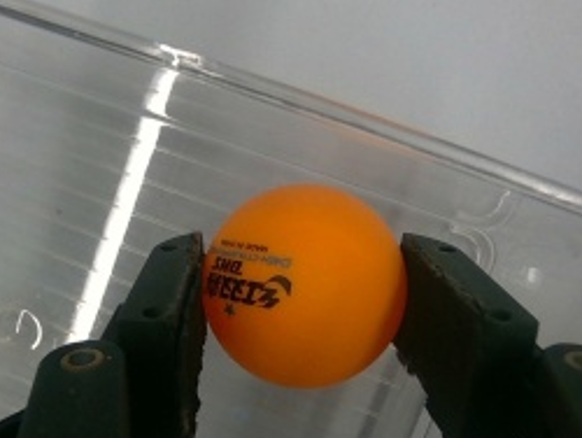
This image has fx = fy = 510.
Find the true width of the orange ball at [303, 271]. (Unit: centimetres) The width of the orange ball at [303, 271] is 3.3 cm.
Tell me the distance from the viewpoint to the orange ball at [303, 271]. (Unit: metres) The estimated depth of the orange ball at [303, 271] from the camera is 0.074 m.
